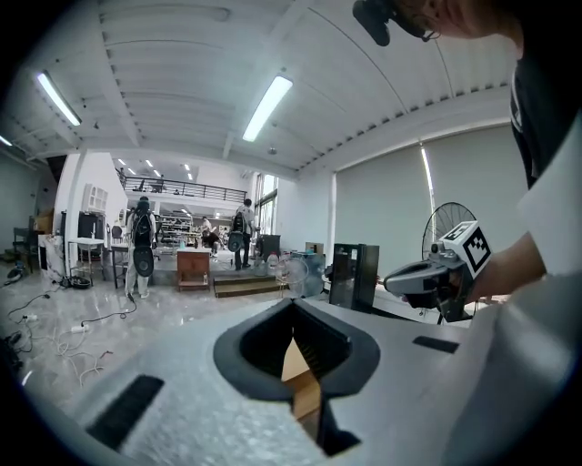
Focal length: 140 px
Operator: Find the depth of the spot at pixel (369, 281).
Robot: Estimated at 1.37 m.
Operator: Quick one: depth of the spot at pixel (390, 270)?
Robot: Looks like 1.81 m.
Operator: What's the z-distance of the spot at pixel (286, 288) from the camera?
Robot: It's about 2.80 m away.
